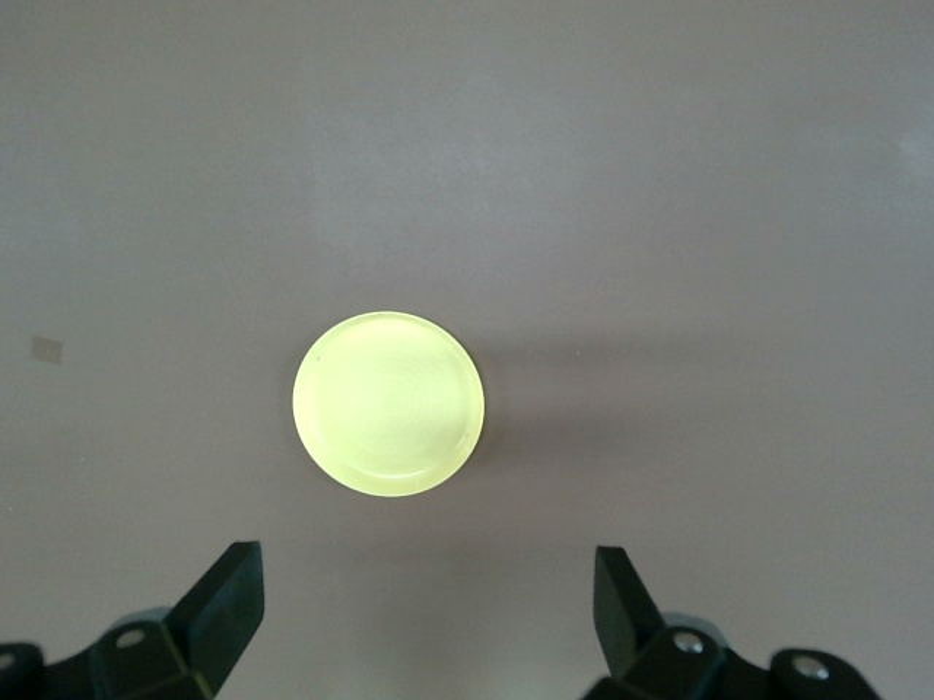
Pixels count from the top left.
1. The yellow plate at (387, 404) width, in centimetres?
18.6 cm
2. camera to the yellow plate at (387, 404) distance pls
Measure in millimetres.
561 mm
